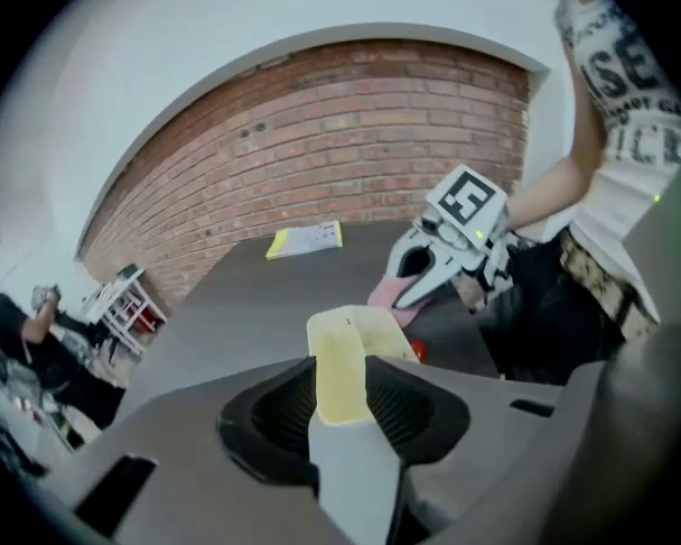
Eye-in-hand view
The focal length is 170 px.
Does the spot at (417,176) appear deeper in the image than the spot at (432,274)? (yes/no) -> yes
Checking: how far is the spot at (453,147) from my camera right now? [cm] -> 46.8
Could you tell me how far apart the spot at (470,285) and the spot at (227,145) really are? [cm] -> 139.1
